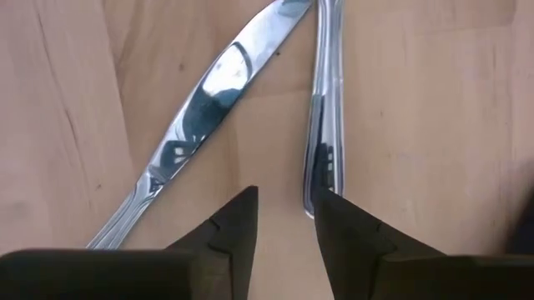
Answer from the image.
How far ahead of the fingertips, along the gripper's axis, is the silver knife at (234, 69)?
About 34 mm
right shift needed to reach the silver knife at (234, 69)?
No
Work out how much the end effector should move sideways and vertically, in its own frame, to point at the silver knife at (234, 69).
Left 24 mm and up 47 mm
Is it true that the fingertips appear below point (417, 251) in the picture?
No
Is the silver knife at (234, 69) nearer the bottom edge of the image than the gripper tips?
No
